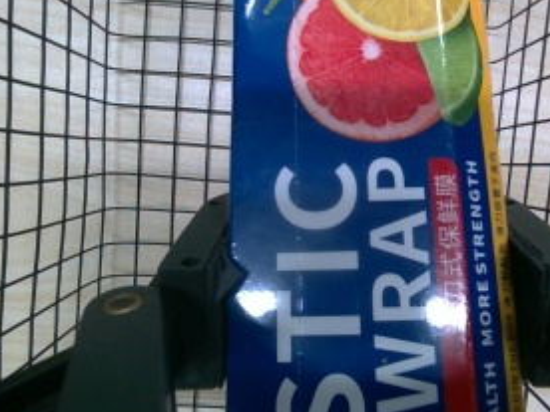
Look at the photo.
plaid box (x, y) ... Can't see any plaid box.
distance camera to point (283, 46) ... 0.07 m.
point (116, 44) → point (78, 120) length ... 0.03 m.
